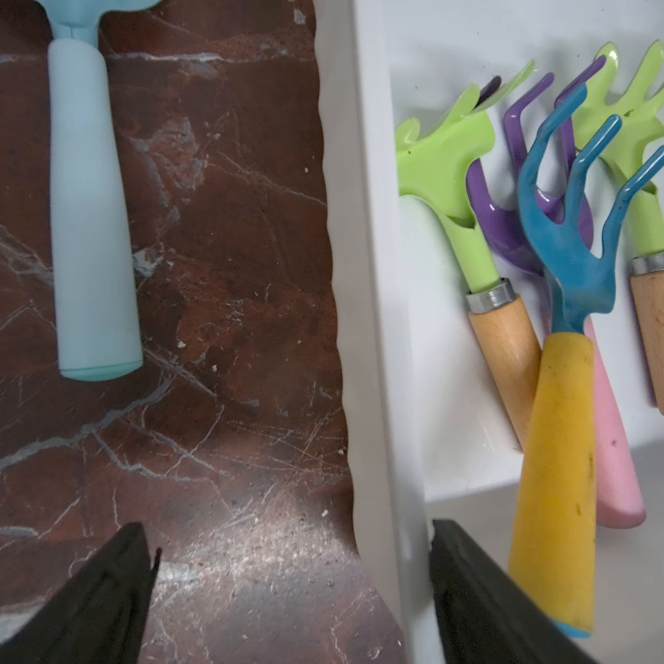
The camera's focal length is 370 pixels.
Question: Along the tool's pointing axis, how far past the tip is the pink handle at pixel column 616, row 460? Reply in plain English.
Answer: Along the tool axis, the pink handle at pixel column 616, row 460 sits beyond the tool tip by 7.1 cm.

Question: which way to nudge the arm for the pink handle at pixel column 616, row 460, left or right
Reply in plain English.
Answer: With the gripper as reference, the pink handle at pixel column 616, row 460 sits to the right.

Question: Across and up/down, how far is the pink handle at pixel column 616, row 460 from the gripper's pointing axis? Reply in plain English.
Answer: To line the gripper up with the pink handle at pixel column 616, row 460 in its own frame, it should move 15.8 cm to the right and 4.5 cm down.

